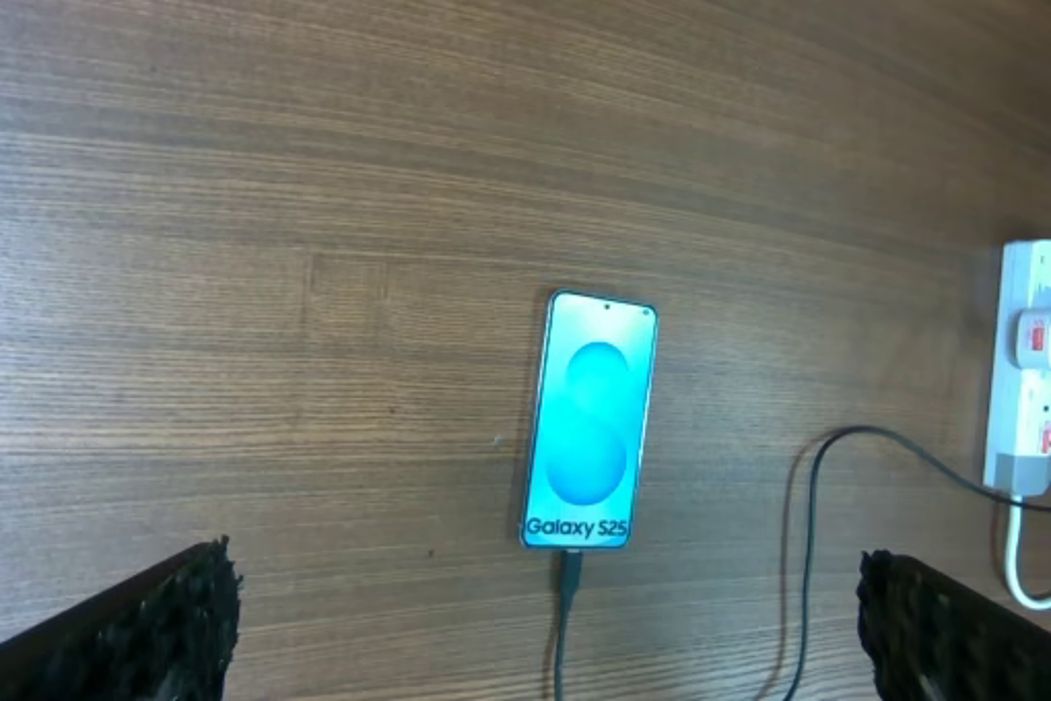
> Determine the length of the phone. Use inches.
5.6 inches.
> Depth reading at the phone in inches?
15.3 inches.
